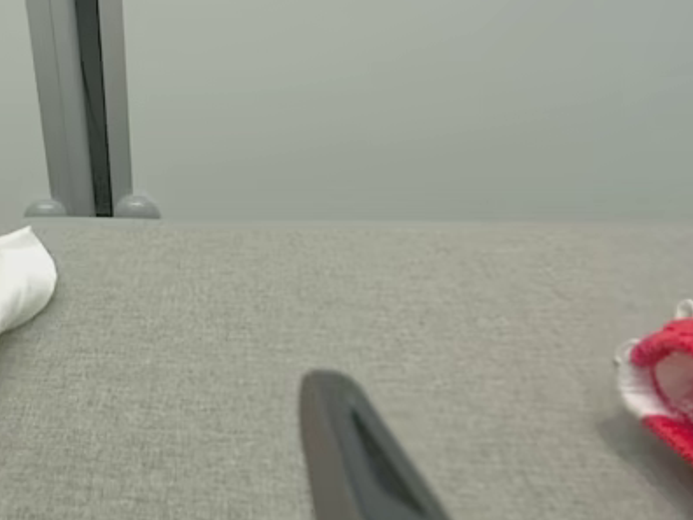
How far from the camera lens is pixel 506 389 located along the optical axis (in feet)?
0.948

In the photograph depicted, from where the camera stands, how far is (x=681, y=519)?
0.798 feet

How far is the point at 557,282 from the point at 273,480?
6.70 inches

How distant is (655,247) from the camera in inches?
16.09

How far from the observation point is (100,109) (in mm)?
694

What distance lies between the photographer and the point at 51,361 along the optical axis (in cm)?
28.1

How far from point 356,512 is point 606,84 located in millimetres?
657

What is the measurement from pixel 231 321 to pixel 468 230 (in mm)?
144

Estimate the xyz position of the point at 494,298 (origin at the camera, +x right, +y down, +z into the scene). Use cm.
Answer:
(5.4, 1.5, 34.9)

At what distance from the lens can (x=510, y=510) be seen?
23.8 centimetres

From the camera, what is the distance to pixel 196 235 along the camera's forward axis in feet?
1.301

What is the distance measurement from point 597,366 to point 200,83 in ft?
1.479

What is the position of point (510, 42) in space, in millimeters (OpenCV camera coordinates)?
(111, -154, 679)

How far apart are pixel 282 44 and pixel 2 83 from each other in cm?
21.9

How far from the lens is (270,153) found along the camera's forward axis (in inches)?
27.86

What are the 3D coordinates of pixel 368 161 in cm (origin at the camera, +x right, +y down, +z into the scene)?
(1.3, -7.7, 71.5)

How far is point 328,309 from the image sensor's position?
330 millimetres
